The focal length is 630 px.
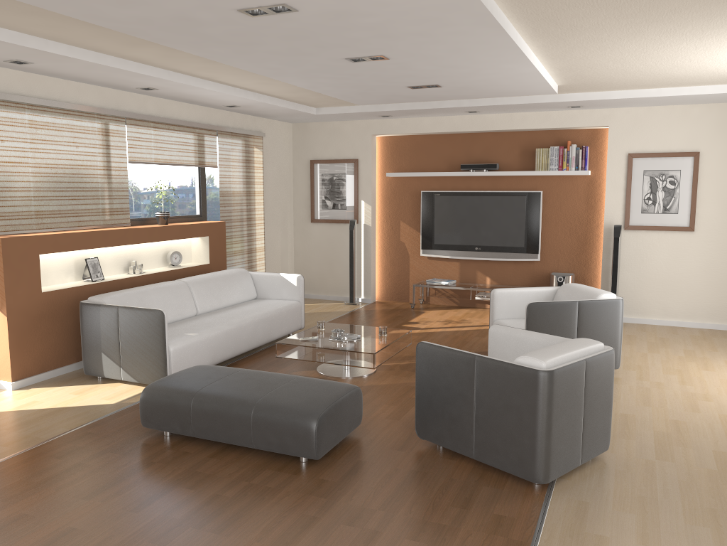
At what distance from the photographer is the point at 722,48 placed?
4.60 m

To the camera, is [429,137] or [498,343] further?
[429,137]

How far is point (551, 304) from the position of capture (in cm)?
518

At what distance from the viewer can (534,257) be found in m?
8.04

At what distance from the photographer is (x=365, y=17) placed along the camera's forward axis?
3.47 m

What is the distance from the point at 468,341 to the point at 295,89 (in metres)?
3.17

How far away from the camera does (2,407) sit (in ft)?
15.0

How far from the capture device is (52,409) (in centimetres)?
454

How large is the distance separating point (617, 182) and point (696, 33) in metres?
3.36

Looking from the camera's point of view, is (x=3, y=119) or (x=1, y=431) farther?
(x=3, y=119)

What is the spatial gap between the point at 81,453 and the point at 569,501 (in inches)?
110

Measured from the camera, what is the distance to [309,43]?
4072 mm

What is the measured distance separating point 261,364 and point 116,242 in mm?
1801

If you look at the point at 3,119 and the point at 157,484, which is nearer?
the point at 157,484

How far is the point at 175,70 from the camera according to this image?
5.45m

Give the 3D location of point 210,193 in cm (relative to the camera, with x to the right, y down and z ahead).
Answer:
(-188, -97, 775)

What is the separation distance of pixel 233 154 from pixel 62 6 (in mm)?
4439

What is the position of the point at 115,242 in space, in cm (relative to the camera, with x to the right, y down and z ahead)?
(-233, -28, 591)

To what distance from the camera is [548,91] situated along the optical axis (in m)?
6.07

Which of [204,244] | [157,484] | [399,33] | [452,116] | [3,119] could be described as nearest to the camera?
[157,484]

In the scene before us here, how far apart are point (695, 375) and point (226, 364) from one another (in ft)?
13.4

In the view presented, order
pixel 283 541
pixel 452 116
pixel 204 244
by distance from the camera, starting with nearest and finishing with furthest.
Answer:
1. pixel 283 541
2. pixel 204 244
3. pixel 452 116

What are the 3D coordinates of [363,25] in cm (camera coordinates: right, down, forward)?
(0, -143, 365)
